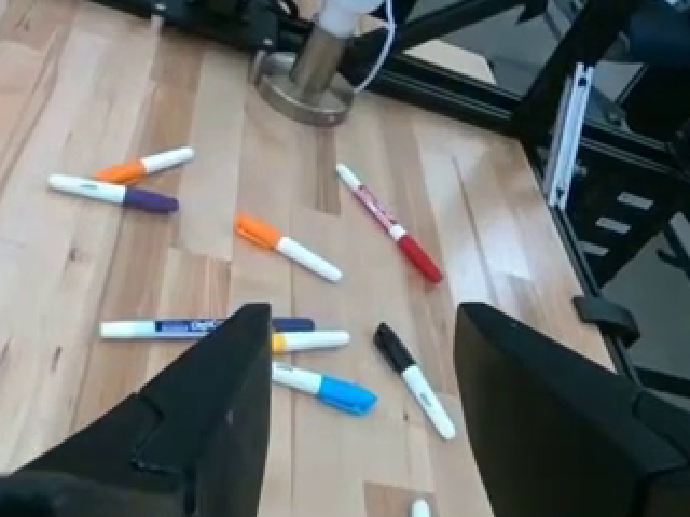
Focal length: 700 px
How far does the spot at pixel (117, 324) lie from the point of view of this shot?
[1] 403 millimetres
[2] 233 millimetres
[1] 403 millimetres
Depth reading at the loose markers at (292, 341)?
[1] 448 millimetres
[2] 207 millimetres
[1] 448 millimetres
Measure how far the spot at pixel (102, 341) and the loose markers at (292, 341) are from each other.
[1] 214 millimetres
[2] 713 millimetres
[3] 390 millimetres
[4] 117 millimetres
[4] 117 millimetres
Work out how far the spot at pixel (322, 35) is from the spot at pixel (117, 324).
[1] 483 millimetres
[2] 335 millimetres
[2] 335 millimetres
